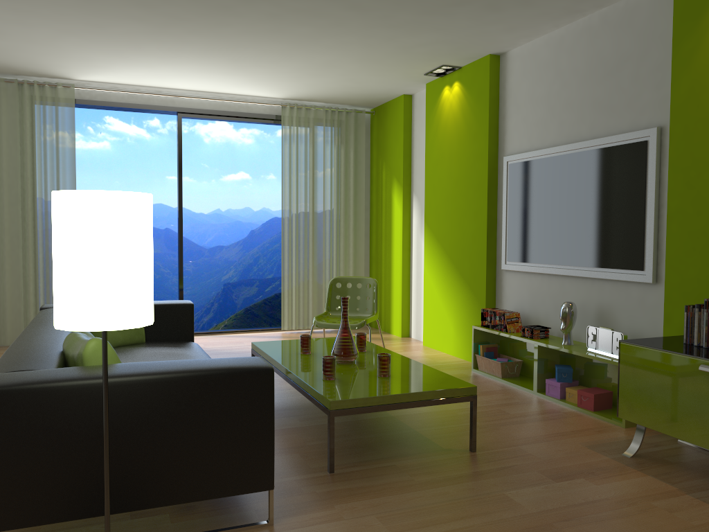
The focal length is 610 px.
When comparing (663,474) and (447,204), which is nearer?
(663,474)

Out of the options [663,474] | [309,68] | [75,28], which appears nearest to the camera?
[663,474]

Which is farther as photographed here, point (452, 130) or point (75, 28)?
point (452, 130)

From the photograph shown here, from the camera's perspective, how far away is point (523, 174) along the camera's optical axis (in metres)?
4.83

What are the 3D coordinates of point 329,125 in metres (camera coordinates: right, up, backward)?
(-0.28, 1.62, -7.09)

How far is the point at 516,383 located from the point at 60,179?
4702mm

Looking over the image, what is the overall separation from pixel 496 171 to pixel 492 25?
4.01 feet

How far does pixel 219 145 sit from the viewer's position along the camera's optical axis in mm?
12800

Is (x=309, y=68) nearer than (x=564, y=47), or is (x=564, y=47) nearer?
(x=564, y=47)

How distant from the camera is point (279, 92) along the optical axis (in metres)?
6.55

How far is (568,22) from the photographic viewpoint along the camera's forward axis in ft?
14.3

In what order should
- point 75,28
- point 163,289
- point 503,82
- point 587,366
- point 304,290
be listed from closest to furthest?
point 587,366, point 75,28, point 503,82, point 304,290, point 163,289

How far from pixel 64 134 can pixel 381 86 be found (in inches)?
126

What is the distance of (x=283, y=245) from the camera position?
23.0ft

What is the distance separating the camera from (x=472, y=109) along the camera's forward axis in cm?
537

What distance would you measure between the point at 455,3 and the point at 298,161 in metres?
3.32

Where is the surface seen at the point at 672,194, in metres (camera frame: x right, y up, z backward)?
(1.81, 0.40, -3.49)

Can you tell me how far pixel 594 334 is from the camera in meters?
3.97

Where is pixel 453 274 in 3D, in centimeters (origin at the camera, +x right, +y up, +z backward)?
(92, -8, -570)

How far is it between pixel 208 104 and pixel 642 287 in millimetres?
4839

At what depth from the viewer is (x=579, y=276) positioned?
4.28 metres

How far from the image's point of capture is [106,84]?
6.23m

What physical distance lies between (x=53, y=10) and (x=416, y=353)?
13.2 ft
